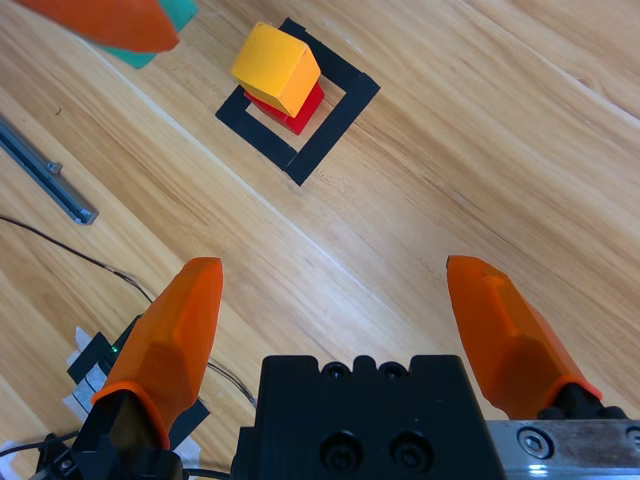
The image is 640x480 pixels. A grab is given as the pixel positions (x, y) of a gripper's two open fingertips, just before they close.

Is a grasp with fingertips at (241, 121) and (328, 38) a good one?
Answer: Yes

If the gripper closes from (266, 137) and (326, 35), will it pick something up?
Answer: Yes

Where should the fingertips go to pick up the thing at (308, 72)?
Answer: [[250, 133], [312, 23]]

